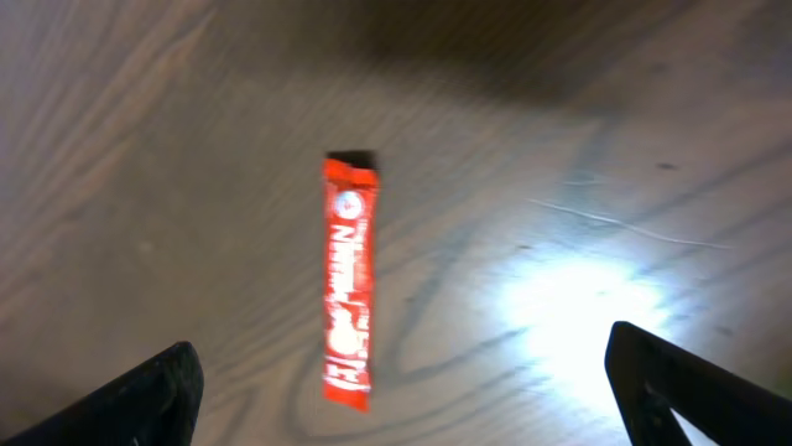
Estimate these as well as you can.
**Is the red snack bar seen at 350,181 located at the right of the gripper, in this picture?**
no

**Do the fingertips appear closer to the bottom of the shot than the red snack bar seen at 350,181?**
yes

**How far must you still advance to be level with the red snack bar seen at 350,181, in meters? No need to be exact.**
0.13

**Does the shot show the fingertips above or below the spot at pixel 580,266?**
below

